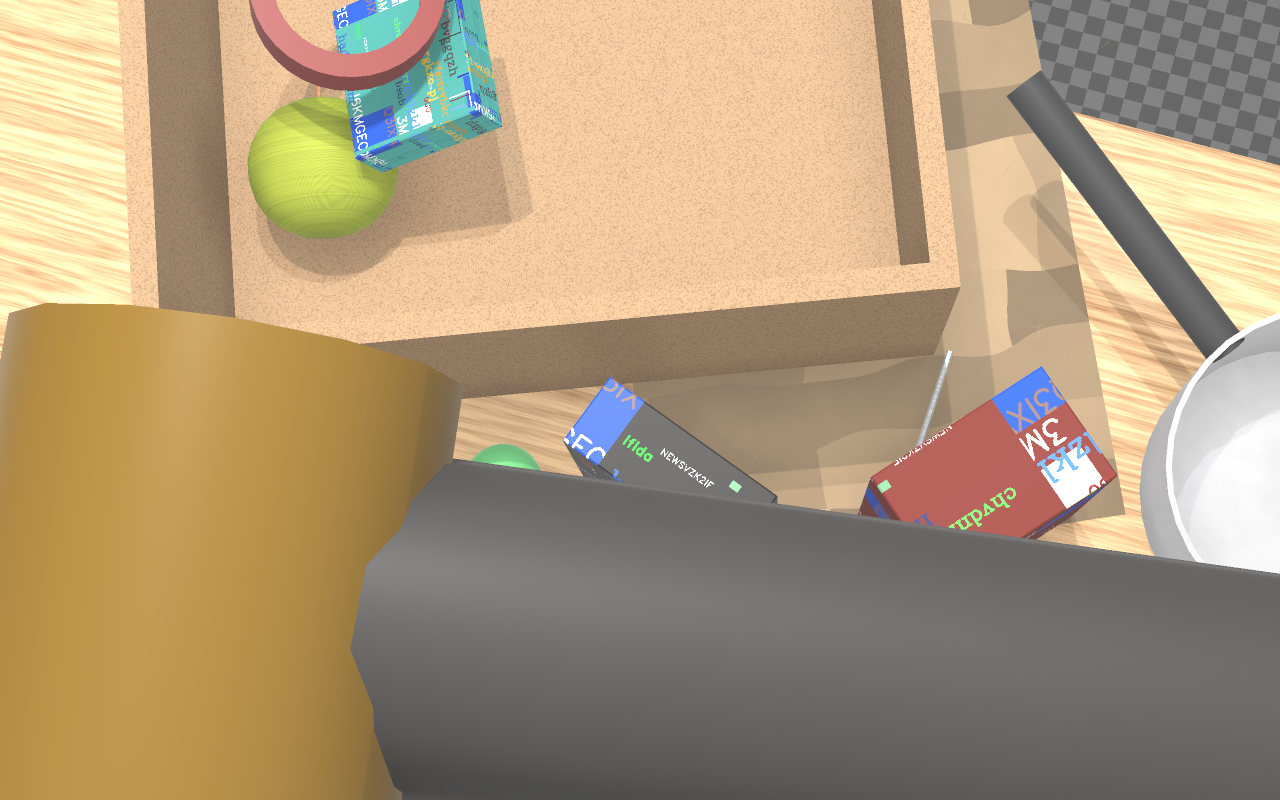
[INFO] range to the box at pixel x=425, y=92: 116.5cm
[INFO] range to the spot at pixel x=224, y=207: 125.5cm
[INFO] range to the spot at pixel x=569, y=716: 46.9cm
